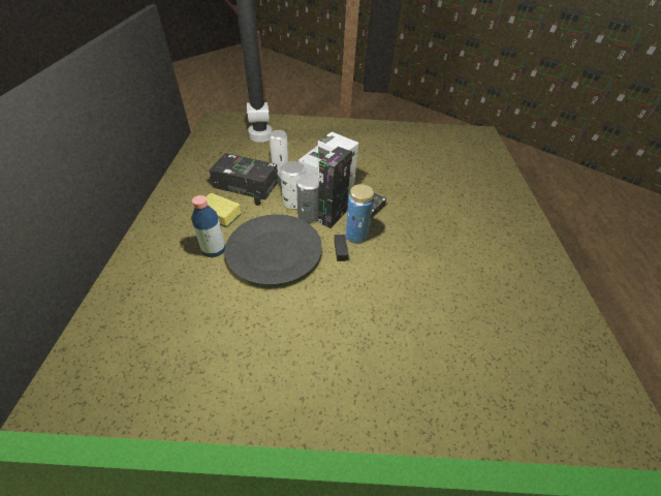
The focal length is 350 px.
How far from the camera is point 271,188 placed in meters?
1.043

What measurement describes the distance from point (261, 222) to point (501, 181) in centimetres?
78.3

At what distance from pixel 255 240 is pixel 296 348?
12.82 inches

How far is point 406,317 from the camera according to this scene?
767 mm

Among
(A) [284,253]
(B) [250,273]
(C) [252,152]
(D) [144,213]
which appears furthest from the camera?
(C) [252,152]

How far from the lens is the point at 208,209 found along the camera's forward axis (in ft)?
2.572

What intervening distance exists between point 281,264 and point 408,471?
24.76 inches

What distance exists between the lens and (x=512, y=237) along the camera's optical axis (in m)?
0.958

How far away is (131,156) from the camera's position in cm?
106.8

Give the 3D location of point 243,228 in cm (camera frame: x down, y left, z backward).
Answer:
(-5.0, 22.9, -91.7)

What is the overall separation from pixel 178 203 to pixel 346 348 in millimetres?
646

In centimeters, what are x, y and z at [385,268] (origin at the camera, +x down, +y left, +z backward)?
(5.0, -13.7, -86.3)

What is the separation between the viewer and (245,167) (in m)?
1.021

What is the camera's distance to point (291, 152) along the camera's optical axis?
47.60 inches

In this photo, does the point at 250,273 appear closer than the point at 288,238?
Yes

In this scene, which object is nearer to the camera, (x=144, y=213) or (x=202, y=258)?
(x=202, y=258)

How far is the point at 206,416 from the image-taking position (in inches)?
24.09

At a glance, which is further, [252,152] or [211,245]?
[252,152]

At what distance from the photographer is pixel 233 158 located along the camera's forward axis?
3.450 feet

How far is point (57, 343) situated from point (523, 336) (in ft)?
3.142

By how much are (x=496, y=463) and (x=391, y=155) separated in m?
1.071

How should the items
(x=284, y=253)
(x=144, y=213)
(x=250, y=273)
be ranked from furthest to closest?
1. (x=144, y=213)
2. (x=284, y=253)
3. (x=250, y=273)

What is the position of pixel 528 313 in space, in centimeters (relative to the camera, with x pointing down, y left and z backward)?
(14.8, -44.6, -78.7)
